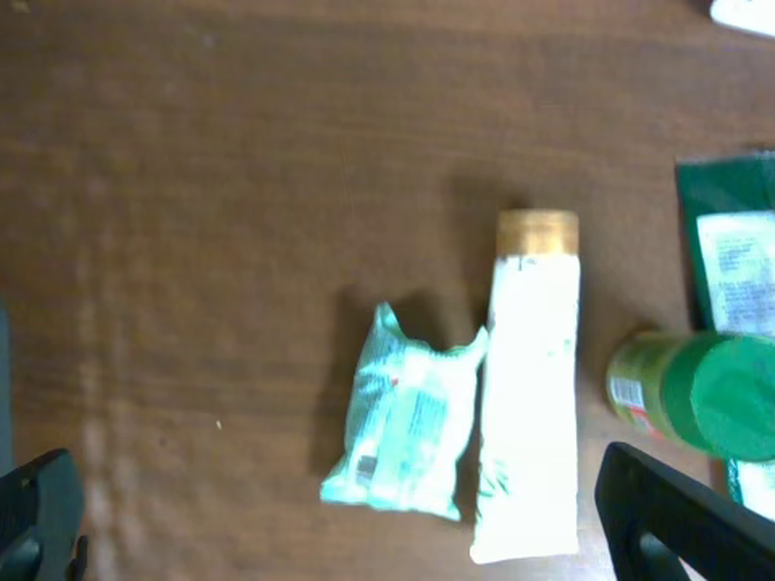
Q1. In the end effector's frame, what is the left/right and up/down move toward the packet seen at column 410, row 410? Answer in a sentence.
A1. It's 0.041 meters to the right and 0.128 meters down in the gripper's frame.

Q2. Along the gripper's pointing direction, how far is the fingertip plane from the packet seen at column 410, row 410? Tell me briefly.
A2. The packet seen at column 410, row 410: 0.178 meters.

